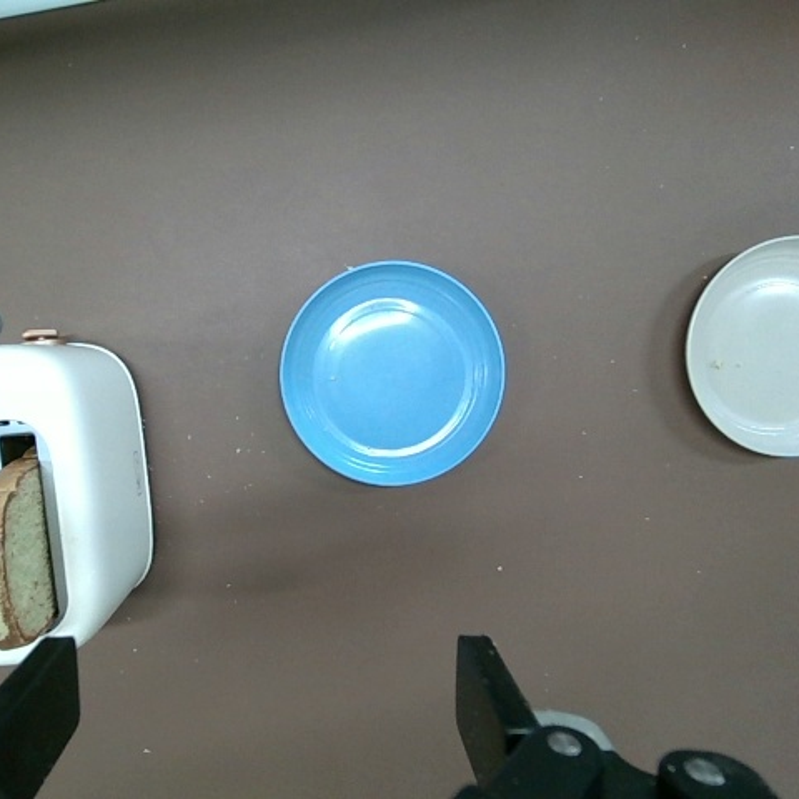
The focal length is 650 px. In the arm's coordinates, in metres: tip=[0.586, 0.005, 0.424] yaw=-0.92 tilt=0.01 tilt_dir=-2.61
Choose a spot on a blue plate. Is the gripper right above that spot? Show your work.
Blue plate: at (392, 373)
Spot straight below the gripper: (300, 432)
Gap right in the image ≈ 0.084 m
Gap up in the image ≈ 0.049 m
Image right, in the arm's axes = (cos(yaw), sin(yaw)) = (cos(-0.92), sin(-0.92)) = (0.606, -0.796)
Image up, in the arm's axes = (-sin(yaw), cos(yaw)) = (0.796, 0.606)
Move = gap right × image right + gap up × image up = 0.084 × (0.606, -0.796) + 0.049 × (0.796, 0.606) = (0.090, -0.037) m
Goal = tip + move = (0.586, 0.005) + (0.090, -0.037) = (0.676, -0.032) m
Length of the move = √(0.090² + (-0.037)²) = 0.097 m
Lined up (within 0.02 m)? 0.097 ≥ 0.02, so no
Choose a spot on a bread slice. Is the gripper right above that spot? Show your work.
Bread slice: at (10, 540)
Spot straight below the gripper: (300, 432)
Gap right in the image ≈ -0.167 m
Gap up in the image ≈ -0.033 m
Image right, in the arm's axes = (cos(yaw), sin(yaw)) = (cos(-0.92), sin(-0.92)) = (0.606, -0.796)
Image up, in the arm's axes = (-sin(yaw), cos(yaw)) = (0.796, 0.606)
Move = gap right × image right + gap up × image up = -0.167 × (0.606, -0.796) + (-0.033) × (0.796, 0.606) = (-0.127, 0.113) m
Goal = tip + move = (0.586, 0.005) + (-0.127, 0.113) = (0.459, 0.118) m
Length of the move = √((-0.127)² + 0.113²) = 0.170 m
Lined up (within 0.02 m)? 0.170 ≥ 0.02, so no
